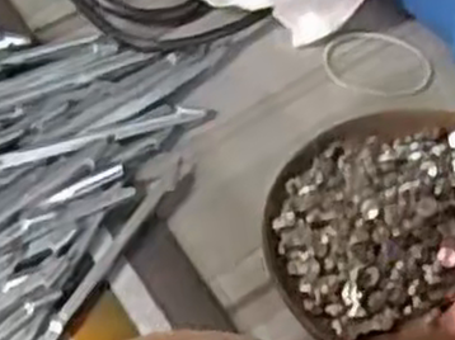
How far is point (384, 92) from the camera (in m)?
0.430
